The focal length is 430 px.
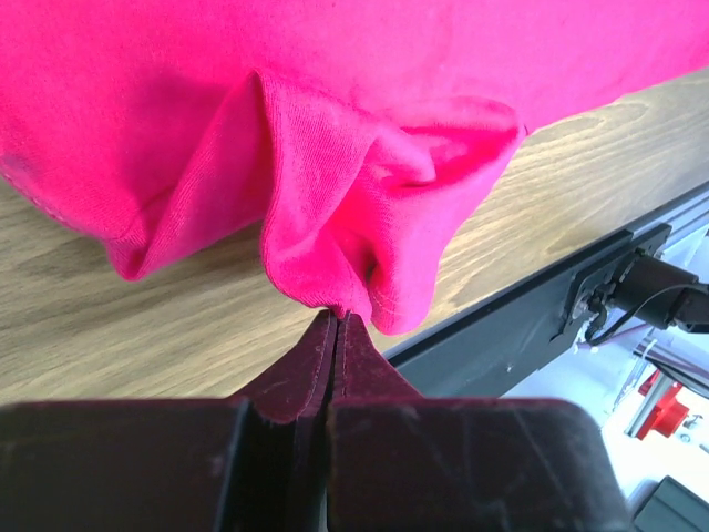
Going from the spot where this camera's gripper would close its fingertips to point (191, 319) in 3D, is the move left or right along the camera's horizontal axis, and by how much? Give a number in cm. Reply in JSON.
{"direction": "left", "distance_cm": 5.7}

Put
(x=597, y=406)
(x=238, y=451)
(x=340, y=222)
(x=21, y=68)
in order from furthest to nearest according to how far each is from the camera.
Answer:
1. (x=597, y=406)
2. (x=340, y=222)
3. (x=21, y=68)
4. (x=238, y=451)

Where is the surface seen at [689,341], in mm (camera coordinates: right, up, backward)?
(547, -115, -707)

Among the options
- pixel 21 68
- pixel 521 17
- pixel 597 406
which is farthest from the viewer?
pixel 597 406

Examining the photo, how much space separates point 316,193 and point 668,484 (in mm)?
2133

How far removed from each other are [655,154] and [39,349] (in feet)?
1.485

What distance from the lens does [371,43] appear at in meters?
0.149

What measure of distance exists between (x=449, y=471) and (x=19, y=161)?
0.119 metres

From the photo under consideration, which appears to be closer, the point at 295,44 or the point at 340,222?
the point at 295,44

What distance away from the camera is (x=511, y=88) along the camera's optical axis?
8.12 inches

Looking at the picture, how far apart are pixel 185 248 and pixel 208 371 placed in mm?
70

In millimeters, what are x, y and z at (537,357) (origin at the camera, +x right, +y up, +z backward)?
(180, -85, -431)

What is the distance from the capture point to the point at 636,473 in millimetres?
1616

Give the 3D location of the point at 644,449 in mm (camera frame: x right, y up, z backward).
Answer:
(971, -600, -1453)

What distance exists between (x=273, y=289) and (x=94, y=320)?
65 millimetres

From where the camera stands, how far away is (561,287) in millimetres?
383

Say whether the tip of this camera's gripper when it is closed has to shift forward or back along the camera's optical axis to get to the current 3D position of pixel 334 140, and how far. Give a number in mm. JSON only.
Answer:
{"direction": "back", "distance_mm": 24}

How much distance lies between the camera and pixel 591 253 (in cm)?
39.2

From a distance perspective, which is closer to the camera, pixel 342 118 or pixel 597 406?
pixel 342 118

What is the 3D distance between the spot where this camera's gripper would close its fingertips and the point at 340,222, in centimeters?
4.0

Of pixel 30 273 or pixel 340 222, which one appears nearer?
pixel 30 273

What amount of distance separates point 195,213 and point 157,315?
0.050 m

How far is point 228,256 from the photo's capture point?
6.26 inches

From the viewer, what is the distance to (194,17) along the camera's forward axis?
0.113 meters

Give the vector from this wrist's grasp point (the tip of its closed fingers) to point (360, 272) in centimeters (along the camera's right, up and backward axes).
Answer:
(0.7, 1.6, -3.4)

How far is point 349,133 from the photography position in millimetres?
127

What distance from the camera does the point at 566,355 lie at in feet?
1.606
